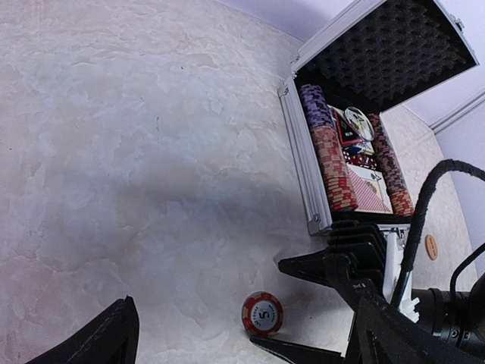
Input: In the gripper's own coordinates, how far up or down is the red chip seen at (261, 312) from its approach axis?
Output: 0.103 meters down
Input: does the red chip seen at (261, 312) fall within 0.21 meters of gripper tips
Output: Yes
